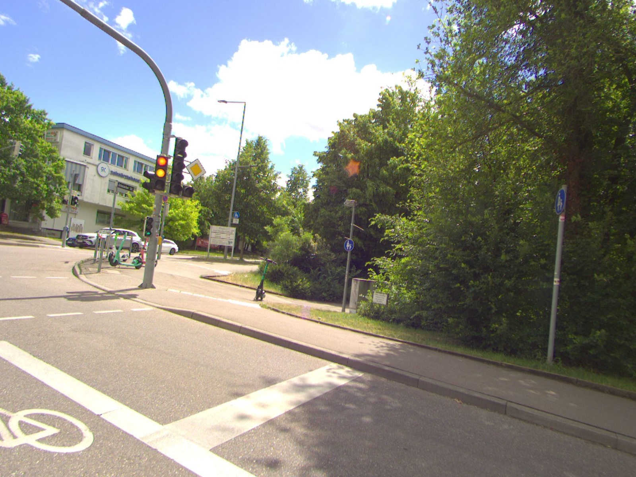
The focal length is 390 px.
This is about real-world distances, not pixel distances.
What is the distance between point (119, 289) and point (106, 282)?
104 centimetres

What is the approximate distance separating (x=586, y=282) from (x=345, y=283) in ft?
51.5

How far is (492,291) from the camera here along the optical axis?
7555mm

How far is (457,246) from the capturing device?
26.4 ft

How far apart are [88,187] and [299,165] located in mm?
22420

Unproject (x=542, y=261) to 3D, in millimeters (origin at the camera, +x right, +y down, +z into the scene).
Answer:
(4589, 454, 8074)

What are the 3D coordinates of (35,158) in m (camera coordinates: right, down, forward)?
(-22.39, -6.08, 31.05)

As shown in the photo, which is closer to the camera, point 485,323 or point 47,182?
point 485,323

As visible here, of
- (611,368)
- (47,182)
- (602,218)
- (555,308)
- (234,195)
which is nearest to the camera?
(555,308)

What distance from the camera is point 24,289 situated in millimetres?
7637

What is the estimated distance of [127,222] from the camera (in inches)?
1743

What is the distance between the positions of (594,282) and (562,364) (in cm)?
161

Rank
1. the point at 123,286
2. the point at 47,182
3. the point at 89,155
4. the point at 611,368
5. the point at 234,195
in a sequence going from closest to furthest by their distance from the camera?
the point at 611,368
the point at 123,286
the point at 234,195
the point at 47,182
the point at 89,155

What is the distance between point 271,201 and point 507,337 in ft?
68.6

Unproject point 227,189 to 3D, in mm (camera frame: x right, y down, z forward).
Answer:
(-6313, -3278, 27489)

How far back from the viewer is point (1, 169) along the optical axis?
27.2 meters

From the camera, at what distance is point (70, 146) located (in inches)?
1511

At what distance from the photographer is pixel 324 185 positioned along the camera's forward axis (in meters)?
27.6

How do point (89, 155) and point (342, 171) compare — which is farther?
point (89, 155)

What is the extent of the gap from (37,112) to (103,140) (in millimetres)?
9698

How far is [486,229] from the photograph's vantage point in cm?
809

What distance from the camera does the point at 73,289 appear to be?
8518 millimetres

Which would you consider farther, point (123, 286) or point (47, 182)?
point (47, 182)
